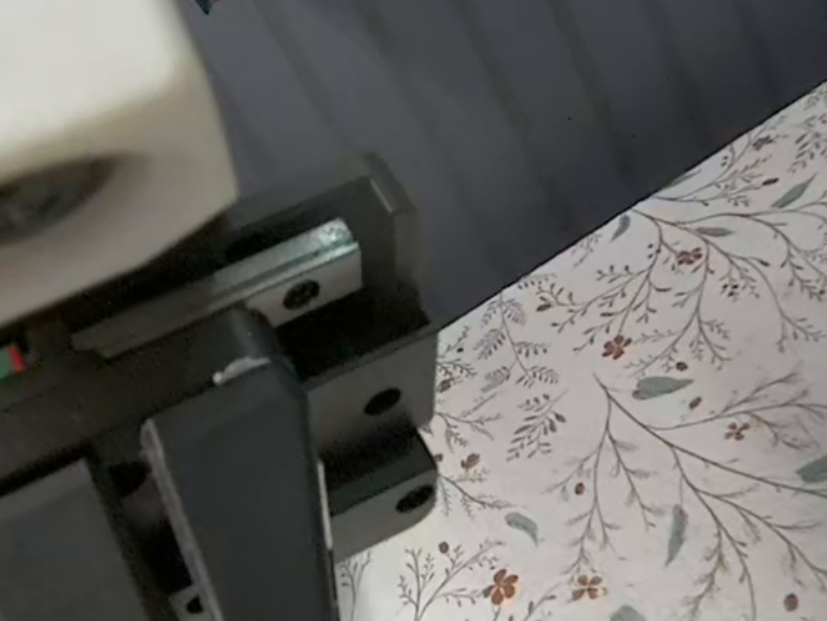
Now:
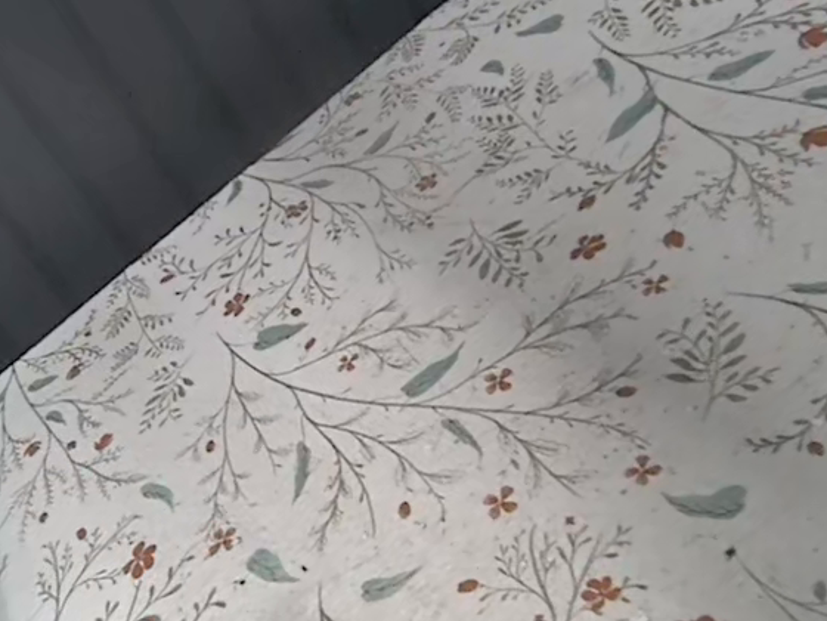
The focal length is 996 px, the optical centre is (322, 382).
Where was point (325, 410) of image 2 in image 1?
[707, 477]
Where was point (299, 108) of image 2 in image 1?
[695, 143]
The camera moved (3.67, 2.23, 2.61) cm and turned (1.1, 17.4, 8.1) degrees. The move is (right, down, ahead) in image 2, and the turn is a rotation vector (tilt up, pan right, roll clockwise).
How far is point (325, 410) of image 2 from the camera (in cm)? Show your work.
In image 1: (707, 477)
Lens distortion: small
Without the rotation = (707, 477) rotated by (-1.1, -17.4, -8.1) degrees = (398, 458)
Shift in x = 398 - 325 = 73 px
Pixels from centre = 398 - 322 = 76 px
Depth = (focal length × move right - pixels from centre × move ahead) / shift = (996 × 3.67 - 76 × 2.61) / 73 = (3655.32 - 198.36) / 73 = 3456.96 / 73 = 47.4 cm
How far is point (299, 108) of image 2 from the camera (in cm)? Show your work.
In image 1: (695, 143)
Lens distortion: small, but non-square pixels can throw off triangulation
Depth ≈ 75.2 cm
